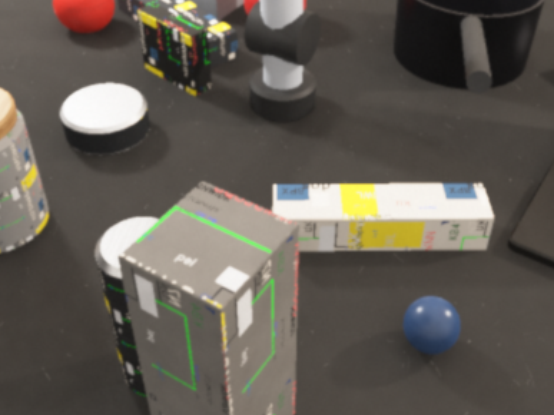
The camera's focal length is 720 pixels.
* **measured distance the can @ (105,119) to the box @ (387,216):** 0.300 meters
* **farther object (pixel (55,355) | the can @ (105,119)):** the can @ (105,119)
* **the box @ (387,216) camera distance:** 0.602 meters
